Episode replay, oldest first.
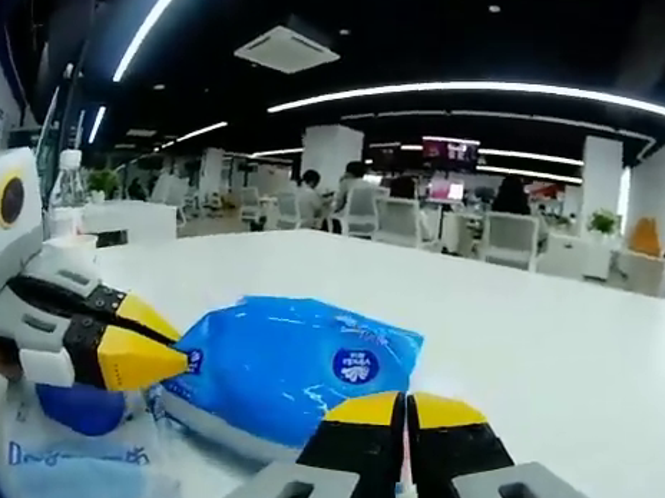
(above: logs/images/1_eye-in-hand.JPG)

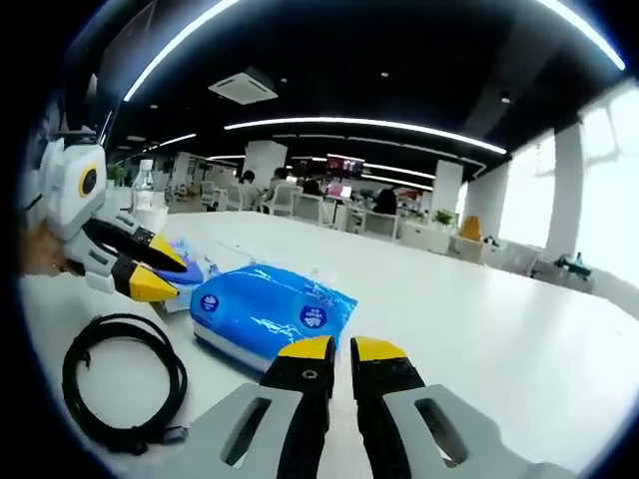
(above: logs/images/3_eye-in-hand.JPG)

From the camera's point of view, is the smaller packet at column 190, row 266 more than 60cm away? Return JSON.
{"estimate": false}
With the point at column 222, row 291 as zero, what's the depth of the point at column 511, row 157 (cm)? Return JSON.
{"estimate_cm": 300}
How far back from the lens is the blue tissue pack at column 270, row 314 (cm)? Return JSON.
{"estimate_cm": 15}
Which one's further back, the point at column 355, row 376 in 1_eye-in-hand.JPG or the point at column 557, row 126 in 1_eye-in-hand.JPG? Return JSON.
{"estimate": "point at column 557, row 126 in 1_eye-in-hand.JPG"}
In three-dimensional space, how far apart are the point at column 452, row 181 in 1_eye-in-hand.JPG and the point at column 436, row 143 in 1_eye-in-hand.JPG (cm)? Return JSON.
{"estimate_cm": 47}
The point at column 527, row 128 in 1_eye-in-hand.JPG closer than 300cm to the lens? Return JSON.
{"estimate": false}
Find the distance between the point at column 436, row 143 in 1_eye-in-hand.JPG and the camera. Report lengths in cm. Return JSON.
{"estimate_cm": 300}
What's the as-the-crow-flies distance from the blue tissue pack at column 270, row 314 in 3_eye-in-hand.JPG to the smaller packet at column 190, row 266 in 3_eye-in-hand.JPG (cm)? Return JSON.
{"estimate_cm": 20}
